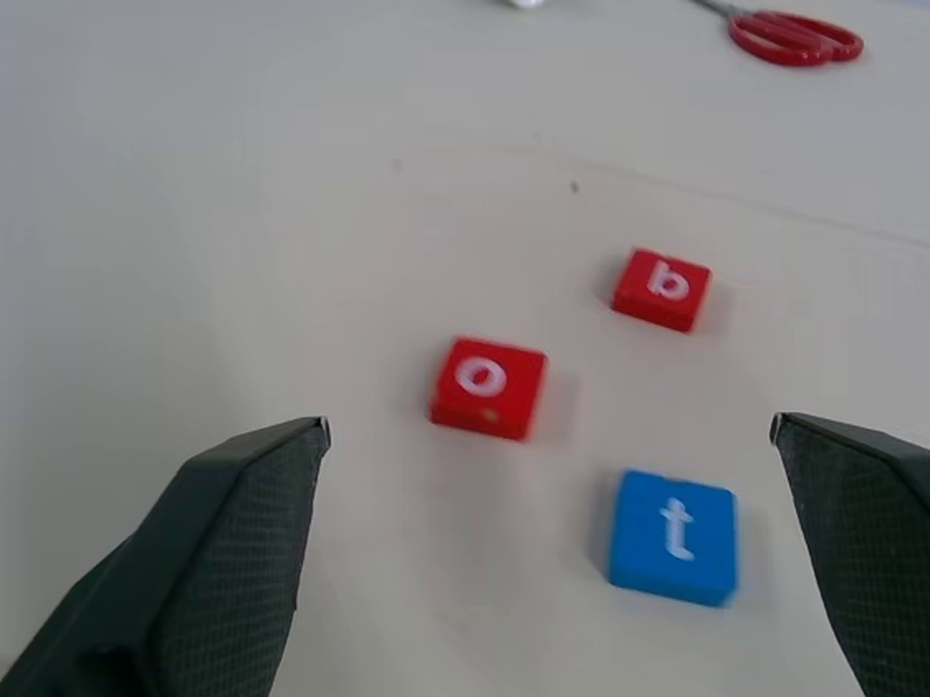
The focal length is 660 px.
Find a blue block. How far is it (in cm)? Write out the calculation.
Pixel: (674, 550)
Edge pixels: (614, 526), (736, 551)
Span in pixels = sqrt((736 - 614)^2 + (551 - 526)^2) = 125 px
True span: about 3.3 cm
Depth = focal length * true span / span in pixels = 660 * 3.3 / 125 = 17.4 cm
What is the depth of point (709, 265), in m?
0.267
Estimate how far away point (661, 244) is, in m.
0.274
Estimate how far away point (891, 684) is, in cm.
7.4
